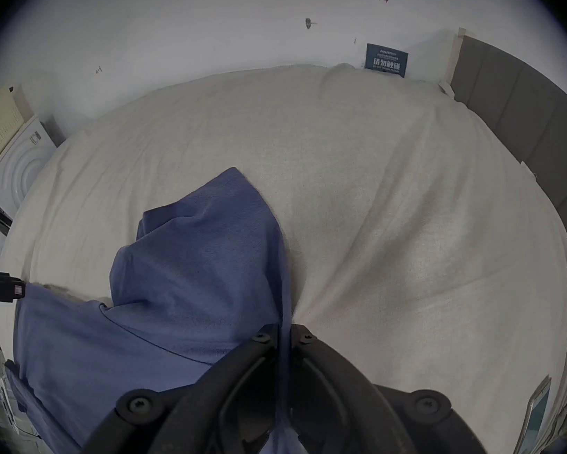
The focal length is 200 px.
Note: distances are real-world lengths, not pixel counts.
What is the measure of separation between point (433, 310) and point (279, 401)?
0.452 ft

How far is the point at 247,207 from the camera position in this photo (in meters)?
0.175

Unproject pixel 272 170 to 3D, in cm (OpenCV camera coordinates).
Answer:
(-1.2, -6.5, 21.8)

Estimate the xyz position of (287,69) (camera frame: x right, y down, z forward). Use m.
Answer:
(0.013, -0.505, 0.505)

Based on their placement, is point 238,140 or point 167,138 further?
point 167,138

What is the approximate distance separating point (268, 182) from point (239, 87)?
1.240 ft

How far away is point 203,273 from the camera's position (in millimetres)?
140

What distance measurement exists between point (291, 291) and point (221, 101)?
41.6 cm

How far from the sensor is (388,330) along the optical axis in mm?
120

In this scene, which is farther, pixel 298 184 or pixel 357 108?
pixel 357 108

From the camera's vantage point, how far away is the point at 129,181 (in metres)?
0.239

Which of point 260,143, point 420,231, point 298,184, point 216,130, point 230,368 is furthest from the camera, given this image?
point 216,130

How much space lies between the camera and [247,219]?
0.544 feet

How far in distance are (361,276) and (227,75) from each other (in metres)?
0.705

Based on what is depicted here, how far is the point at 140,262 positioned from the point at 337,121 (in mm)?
315

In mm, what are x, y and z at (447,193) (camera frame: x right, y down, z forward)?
(195, -44, 181)

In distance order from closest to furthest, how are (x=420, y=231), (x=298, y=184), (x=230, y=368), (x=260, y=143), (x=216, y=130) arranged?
1. (x=230, y=368)
2. (x=420, y=231)
3. (x=298, y=184)
4. (x=260, y=143)
5. (x=216, y=130)

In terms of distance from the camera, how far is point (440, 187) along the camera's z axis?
0.187 metres

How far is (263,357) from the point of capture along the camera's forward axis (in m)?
0.071

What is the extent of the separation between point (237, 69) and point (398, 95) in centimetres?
59.9

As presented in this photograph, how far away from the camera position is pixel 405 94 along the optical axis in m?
0.378

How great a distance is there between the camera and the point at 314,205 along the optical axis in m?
0.187

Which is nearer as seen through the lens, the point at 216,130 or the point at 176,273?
the point at 176,273
